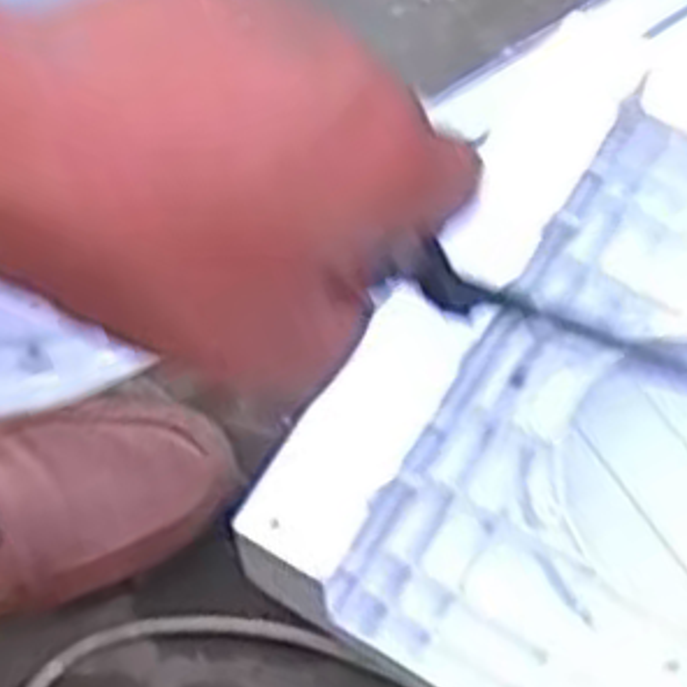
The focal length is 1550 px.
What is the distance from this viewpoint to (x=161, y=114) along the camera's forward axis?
30.4 cm

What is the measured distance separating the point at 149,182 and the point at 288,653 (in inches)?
18.01

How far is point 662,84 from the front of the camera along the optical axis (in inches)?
29.83

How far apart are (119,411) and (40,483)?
2.17 inches

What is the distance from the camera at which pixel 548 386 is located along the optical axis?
2.375 ft

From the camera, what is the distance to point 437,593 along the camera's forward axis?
26.68 inches

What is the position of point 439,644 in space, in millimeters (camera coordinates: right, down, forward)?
(41, 127, 671)

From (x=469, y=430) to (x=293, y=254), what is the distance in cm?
39.3

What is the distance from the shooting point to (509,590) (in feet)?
2.24

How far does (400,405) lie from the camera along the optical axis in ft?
2.08

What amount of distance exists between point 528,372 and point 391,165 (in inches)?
15.63

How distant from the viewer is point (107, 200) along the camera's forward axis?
0.30m

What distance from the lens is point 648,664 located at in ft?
2.22

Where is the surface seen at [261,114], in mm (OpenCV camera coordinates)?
(-17, -47, 318)

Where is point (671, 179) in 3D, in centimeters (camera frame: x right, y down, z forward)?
(15.7, -7.9, 74.4)

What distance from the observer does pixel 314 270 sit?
0.34 meters
